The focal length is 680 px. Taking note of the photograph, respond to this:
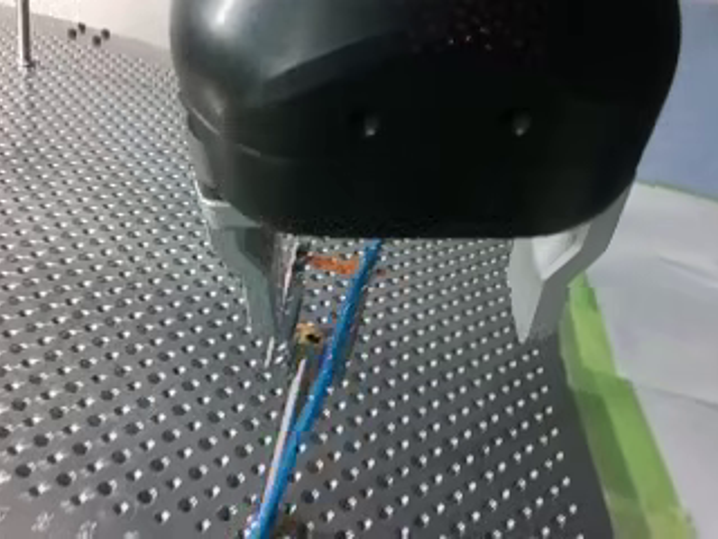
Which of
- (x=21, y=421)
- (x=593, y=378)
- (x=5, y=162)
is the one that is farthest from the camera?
(x=5, y=162)

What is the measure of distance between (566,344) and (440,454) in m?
0.18

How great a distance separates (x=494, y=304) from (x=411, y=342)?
0.335 feet

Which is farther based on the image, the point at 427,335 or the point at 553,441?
the point at 427,335

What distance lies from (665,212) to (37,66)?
722mm

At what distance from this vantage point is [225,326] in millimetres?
451

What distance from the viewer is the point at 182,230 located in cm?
53.4

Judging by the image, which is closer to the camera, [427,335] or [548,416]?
[548,416]

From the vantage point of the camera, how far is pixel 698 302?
0.66 meters

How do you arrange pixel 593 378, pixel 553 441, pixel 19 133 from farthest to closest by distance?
pixel 19 133 > pixel 593 378 > pixel 553 441

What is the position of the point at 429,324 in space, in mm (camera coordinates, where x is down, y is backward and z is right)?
(41, -508, 53)

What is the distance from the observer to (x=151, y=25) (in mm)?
883

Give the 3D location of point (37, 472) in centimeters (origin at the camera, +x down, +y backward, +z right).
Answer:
(9.9, -32.9, -15.7)

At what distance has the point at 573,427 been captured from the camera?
1.478 feet

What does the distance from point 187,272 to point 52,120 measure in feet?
0.82

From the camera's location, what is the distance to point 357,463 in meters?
0.38

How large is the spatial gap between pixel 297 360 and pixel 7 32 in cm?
69.1

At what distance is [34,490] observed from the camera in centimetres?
32.2

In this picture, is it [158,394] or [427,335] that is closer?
[158,394]

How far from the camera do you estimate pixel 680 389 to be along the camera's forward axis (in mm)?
518

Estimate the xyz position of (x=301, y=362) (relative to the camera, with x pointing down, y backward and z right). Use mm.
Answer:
(38, -274, -23)

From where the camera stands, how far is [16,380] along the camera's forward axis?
373mm

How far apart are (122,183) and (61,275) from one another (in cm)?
13.7
